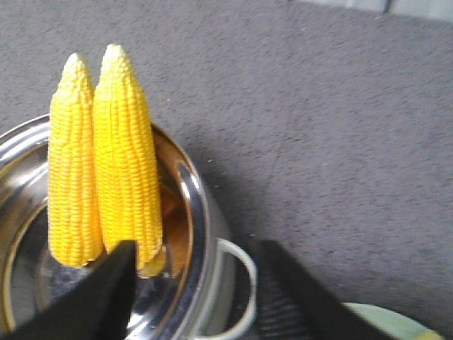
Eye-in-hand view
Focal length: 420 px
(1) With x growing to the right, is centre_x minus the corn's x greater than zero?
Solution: Yes.
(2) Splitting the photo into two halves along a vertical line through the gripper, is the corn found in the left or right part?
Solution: Left.
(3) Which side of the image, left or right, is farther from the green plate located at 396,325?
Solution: Left.
